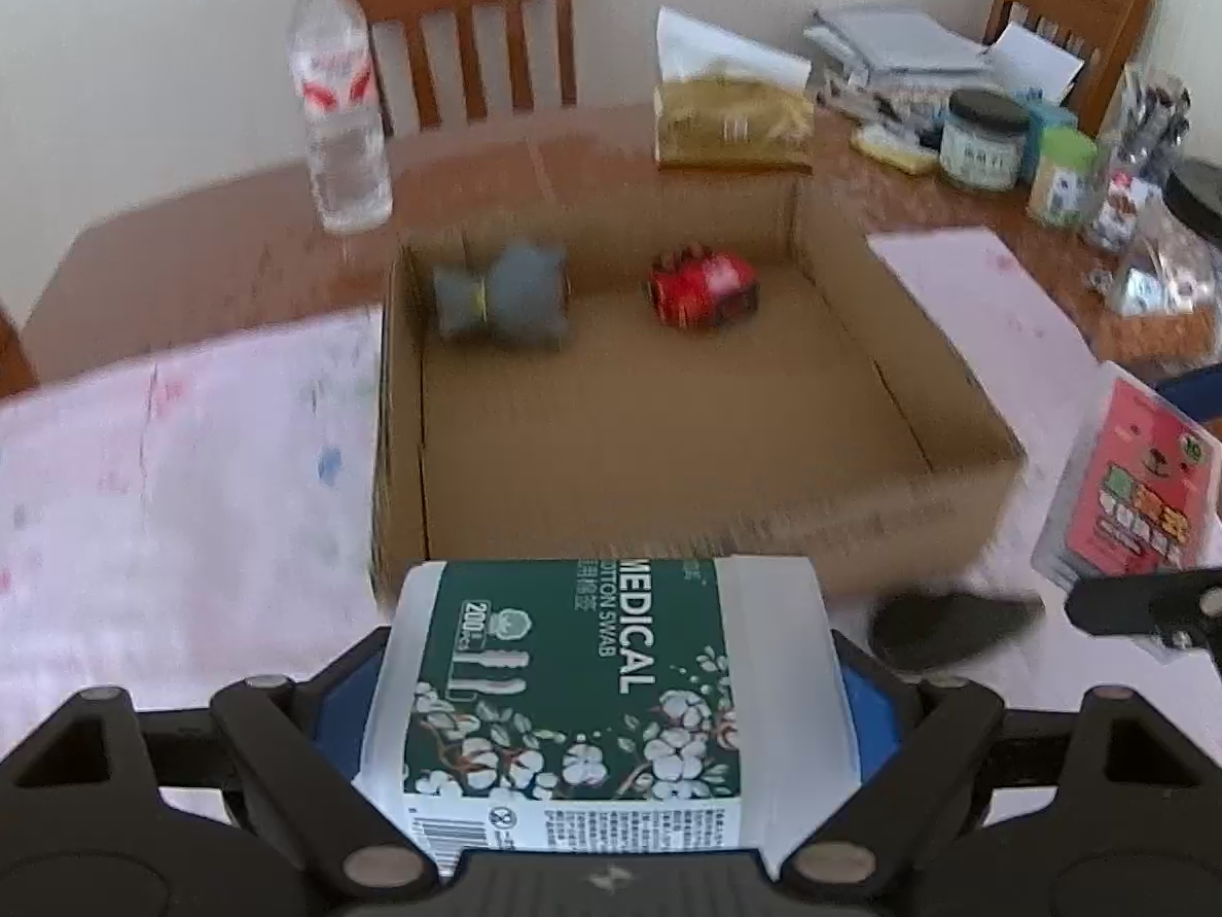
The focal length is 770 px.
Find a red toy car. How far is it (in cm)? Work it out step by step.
Location: (707, 288)
Edges: (649, 289), (756, 289)
Apparent size = 756 − 649 = 107 px
Actual size ≈ 6.0 cm
Distance from the camera = focal length × actual size ÷ apparent size = 770 × 6.0 ÷ 107 = 43.2 cm
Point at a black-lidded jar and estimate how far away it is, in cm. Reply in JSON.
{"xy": [1206, 262], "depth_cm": 32.0}
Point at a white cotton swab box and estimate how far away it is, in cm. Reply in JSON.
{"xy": [588, 695], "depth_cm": 11.5}
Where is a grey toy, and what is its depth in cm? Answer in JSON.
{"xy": [506, 293], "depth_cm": 39.6}
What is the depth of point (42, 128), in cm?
101.2
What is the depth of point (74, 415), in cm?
42.3
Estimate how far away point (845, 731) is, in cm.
10.8
